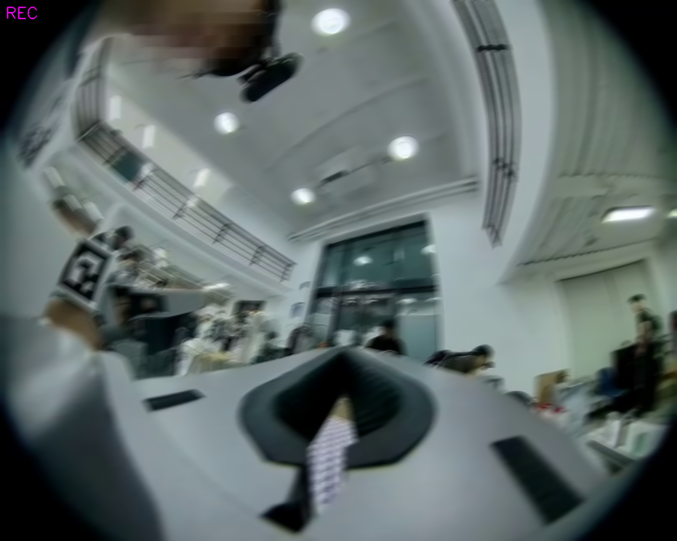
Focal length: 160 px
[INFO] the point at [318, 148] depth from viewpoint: 10.8 ft.
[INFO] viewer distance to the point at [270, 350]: 11.5 ft.
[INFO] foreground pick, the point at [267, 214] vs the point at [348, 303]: The point at [348, 303].
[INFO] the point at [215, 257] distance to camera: 10.8 ft.
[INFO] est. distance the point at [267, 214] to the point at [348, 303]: 12.3 ft.
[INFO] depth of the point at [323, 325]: 12.9 ft.
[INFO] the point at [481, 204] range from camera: 9.3 ft.
